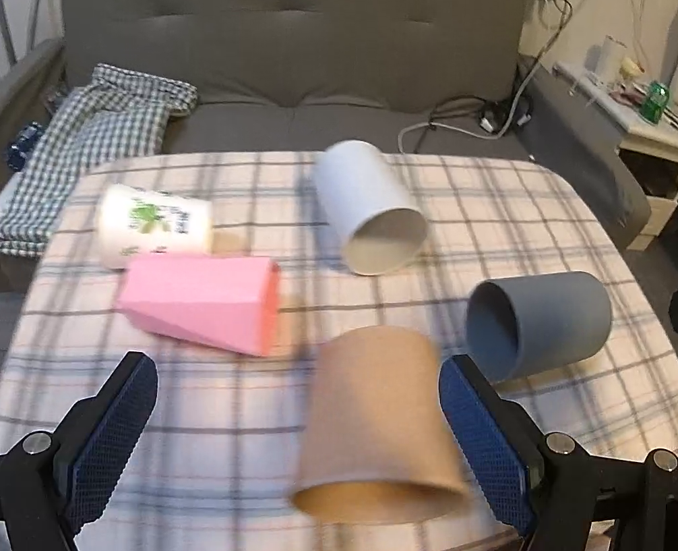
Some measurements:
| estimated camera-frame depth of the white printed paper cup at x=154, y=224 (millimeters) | 266 |
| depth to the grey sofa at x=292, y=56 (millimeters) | 850 |
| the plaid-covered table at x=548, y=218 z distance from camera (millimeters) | 418 |
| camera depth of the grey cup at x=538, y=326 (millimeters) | 236 |
